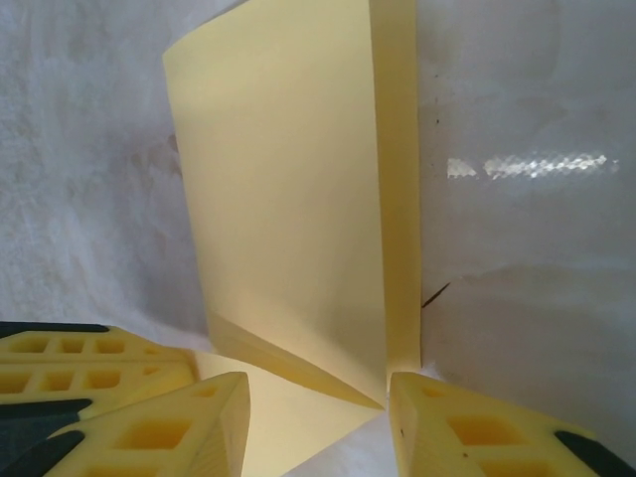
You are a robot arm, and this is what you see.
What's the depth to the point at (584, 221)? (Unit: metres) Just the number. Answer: 0.071
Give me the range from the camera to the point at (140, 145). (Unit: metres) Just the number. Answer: 0.170
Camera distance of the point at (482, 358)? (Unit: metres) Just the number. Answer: 0.088
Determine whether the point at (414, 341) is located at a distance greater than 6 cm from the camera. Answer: yes
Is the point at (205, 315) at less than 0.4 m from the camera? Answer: yes
